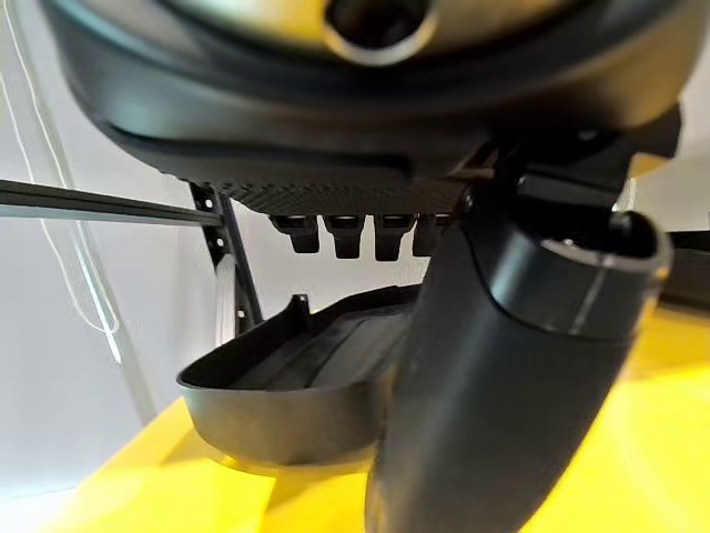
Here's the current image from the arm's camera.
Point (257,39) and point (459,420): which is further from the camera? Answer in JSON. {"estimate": "point (459,420)"}
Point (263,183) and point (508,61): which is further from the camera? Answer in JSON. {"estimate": "point (263,183)"}
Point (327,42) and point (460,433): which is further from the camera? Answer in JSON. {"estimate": "point (460,433)"}
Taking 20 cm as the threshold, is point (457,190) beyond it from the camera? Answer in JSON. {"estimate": false}
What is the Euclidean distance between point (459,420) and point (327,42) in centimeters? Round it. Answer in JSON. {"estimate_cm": 7}
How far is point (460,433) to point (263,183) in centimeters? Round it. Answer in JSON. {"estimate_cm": 6}
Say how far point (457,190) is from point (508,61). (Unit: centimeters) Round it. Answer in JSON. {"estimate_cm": 3}
